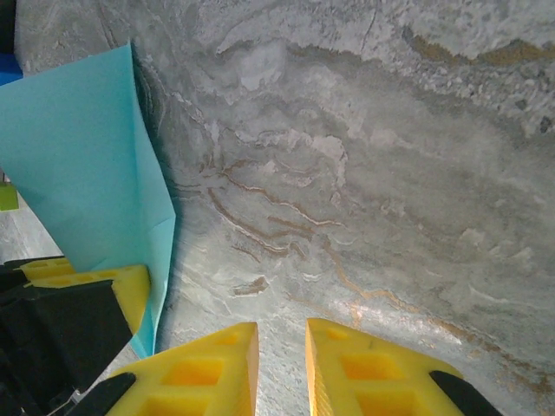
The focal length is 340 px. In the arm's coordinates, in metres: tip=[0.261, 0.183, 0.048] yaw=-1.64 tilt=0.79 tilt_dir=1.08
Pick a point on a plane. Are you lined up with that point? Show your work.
Plane: pixel (87, 156)
Going straight down, the gripper lands at: (348, 298)
Error right in the picture ≈ -0.148 m
Error up in the picture ≈ 0.052 m
Picture right, in the arm's axes = (cos(yaw), sin(yaw)) = (cos(-1.64), sin(-1.64)) = (-0.069, -0.998)
Picture up, in the arm's axes = (-sin(yaw), cos(yaw)) = (0.998, -0.069)
Move = error right · picture right + error up · picture up = -0.148 · (-0.069, -0.998) + 0.052 · (0.998, -0.069) = (0.062, 0.144) m
Target = tip + move = (0.261, 0.183) + (0.062, 0.144) = (0.323, 0.327) m
Distance to move = √(0.062² + 0.144²) = 0.157 m
Lined up (within 0.02 m)? 0.157 ≥ 0.02, so no
